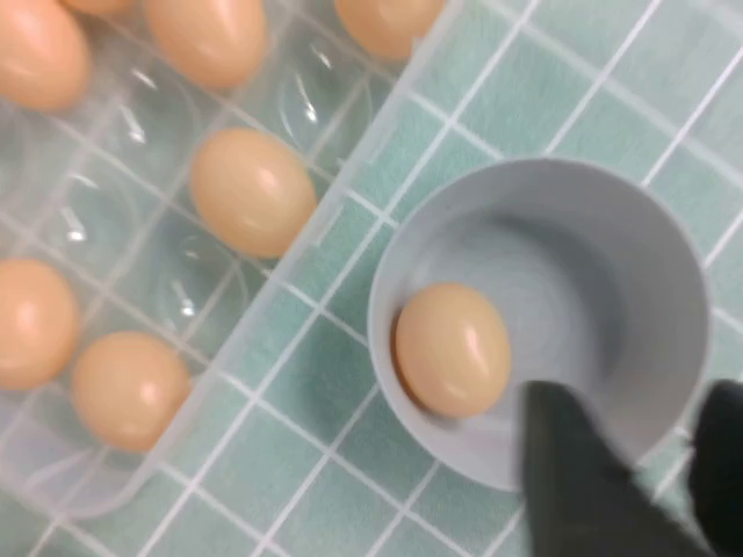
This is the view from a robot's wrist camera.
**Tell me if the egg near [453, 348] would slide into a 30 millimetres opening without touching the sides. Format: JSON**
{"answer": false}

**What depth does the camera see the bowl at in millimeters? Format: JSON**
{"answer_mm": 292}

